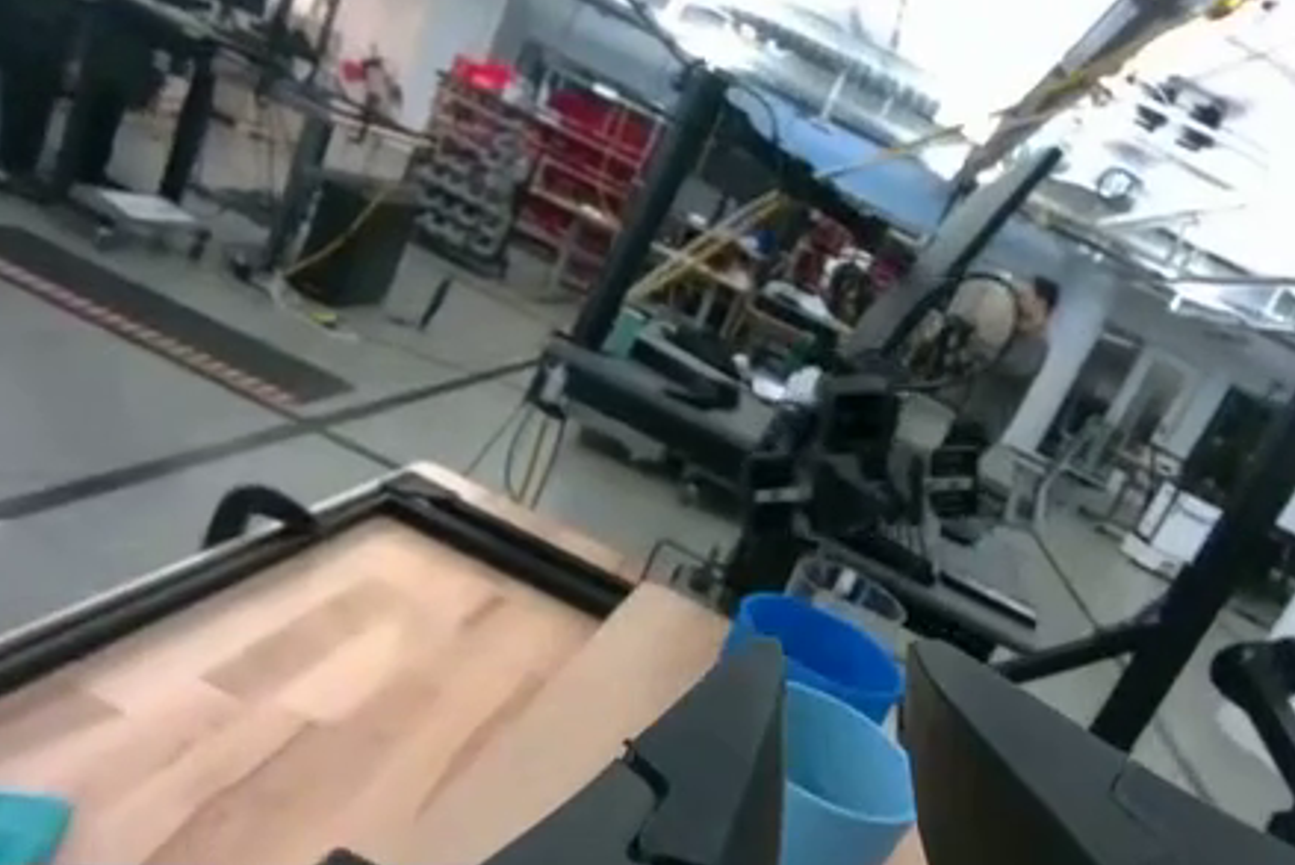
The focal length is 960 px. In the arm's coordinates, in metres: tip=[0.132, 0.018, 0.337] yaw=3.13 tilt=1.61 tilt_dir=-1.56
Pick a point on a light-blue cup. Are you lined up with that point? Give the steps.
Light-blue cup: at (848, 766)
Where the gripper would land if it went straight down: below the picture
Offset right in the picture ~ 0.084 m
Offset up in the picture ~ 0.223 m
Picture right, in the arm's axes = (cos(yaw), sin(yaw)) = (cos(3.13), sin(3.13)) = (-1.000, 0.012)
Picture up, in the arm's axes = (-sin(yaw), cos(yaw)) = (-0.012, -1.000)
Move = offset right * picture right + offset up * picture up = 0.084 * (-1.000, 0.012) + 0.223 * (-0.012, -1.000) = (-0.087, -0.222) m
Target = tip + move = (0.132, 0.018) + (-0.087, -0.222) = (0.045, -0.204) m
Length of the move = sqrt((-0.087)**2 + (-0.222)**2) = 0.238 m
Lined up (within 0.02 m)? 0.238 >= 0.02, so no
